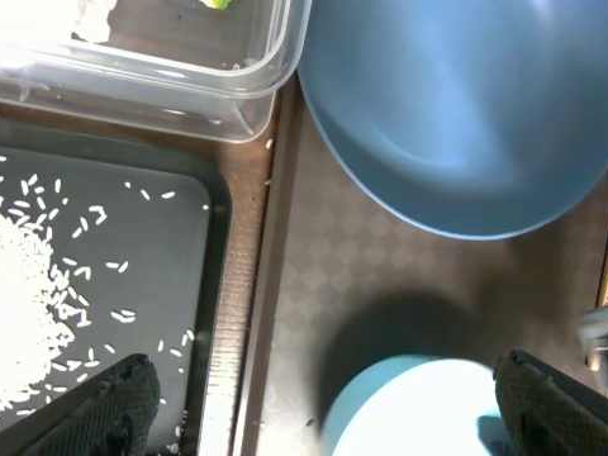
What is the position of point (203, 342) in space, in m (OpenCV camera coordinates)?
(-0.057, 0.065, 0.236)

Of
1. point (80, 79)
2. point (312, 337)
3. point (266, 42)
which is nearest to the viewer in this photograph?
point (80, 79)

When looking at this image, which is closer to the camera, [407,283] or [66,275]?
[66,275]

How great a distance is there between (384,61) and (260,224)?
0.403 ft

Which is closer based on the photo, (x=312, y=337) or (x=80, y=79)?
(x=80, y=79)

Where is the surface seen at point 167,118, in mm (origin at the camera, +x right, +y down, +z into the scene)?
(-72, -58, 223)

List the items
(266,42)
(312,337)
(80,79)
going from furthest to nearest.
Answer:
(312,337)
(266,42)
(80,79)

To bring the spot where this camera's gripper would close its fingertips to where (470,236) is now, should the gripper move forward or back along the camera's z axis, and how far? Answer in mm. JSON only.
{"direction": "forward", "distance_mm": 118}

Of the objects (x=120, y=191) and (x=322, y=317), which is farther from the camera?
(x=322, y=317)

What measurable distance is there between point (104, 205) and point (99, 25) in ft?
0.29

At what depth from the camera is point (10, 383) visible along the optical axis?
0.22m

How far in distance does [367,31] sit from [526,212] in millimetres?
140

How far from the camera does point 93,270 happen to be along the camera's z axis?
0.22 metres

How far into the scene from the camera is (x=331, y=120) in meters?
0.23

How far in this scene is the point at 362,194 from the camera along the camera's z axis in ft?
0.82

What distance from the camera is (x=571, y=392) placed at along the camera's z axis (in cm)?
6.7

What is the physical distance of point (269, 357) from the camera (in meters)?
0.24

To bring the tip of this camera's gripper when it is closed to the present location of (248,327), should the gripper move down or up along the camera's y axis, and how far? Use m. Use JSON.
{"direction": "down", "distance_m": 0.024}

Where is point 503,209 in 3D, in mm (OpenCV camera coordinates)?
(117, -11, 235)

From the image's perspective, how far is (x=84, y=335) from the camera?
0.734ft

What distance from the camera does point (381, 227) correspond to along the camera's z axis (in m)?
0.25

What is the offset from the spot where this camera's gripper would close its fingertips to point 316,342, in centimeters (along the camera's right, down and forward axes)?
(0.4, 3.6, 15.5)

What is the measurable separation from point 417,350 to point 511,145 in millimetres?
147

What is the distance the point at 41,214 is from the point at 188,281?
8.1 cm

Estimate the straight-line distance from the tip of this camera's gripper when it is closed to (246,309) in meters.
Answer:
0.15

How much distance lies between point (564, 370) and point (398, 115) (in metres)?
0.22

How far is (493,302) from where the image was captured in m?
0.27
